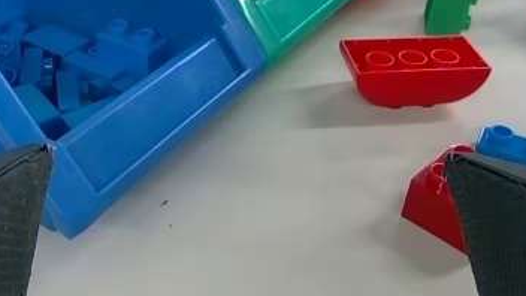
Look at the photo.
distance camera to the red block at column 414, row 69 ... 27 cm.
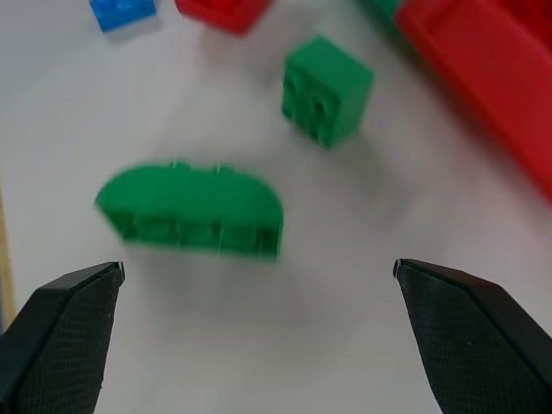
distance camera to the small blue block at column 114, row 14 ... 21 cm.
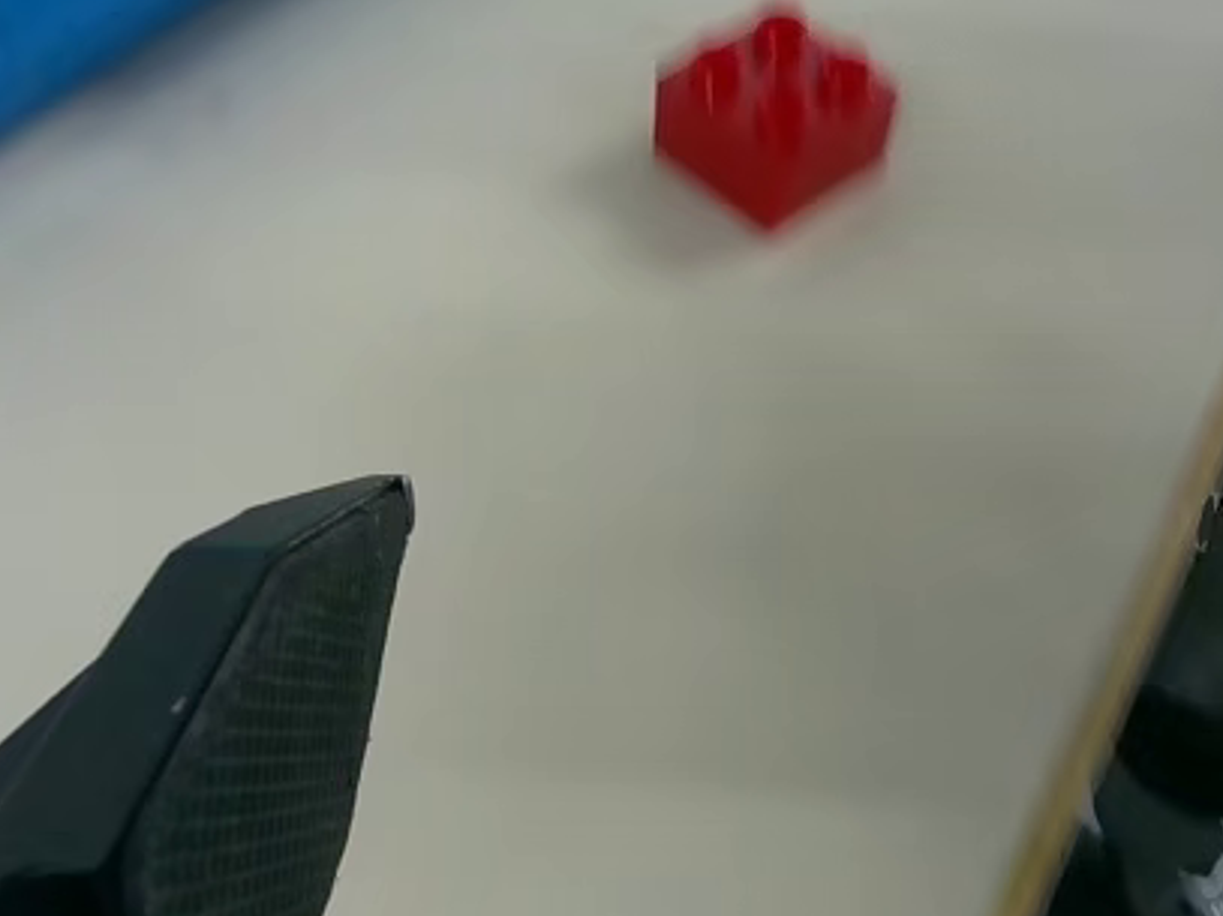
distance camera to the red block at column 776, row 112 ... 20 cm.
